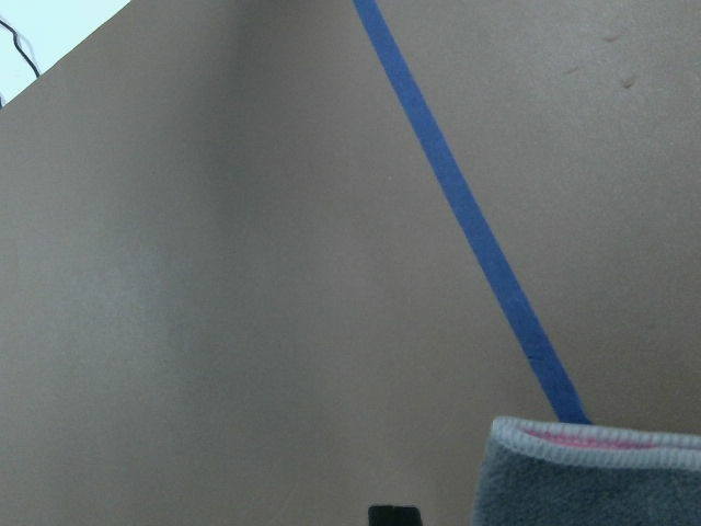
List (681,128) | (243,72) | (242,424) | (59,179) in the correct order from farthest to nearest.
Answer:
(59,179)
(243,72)
(242,424)
(681,128)

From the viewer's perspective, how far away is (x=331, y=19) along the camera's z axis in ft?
0.836

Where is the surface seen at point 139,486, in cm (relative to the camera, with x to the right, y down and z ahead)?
(-10.4, 11.0, 24.7)

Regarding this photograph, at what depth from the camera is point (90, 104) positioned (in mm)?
319

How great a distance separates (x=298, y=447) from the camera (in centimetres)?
21.7

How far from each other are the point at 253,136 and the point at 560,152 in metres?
0.148

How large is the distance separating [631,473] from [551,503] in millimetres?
26

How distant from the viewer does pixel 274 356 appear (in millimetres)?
231

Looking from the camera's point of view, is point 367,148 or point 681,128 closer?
point 681,128

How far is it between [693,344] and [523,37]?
0.448 ft

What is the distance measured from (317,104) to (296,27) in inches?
1.91

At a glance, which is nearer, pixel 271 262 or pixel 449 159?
pixel 449 159

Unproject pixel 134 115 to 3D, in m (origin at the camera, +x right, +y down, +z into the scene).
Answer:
(-0.129, -0.087, 0.300)

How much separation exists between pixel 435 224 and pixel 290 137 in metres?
0.089

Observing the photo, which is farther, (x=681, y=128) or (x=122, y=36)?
(x=122, y=36)

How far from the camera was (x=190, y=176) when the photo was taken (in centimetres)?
27.3

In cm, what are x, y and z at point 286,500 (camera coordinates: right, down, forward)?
(-2.7, 10.2, 21.5)

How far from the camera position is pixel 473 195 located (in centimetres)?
20.8

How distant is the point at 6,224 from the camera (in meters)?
0.330

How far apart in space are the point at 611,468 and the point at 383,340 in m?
0.093

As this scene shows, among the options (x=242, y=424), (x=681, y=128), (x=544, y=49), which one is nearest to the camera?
(x=681, y=128)

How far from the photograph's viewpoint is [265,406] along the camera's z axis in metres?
0.228

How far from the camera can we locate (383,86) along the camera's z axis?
23.5 cm
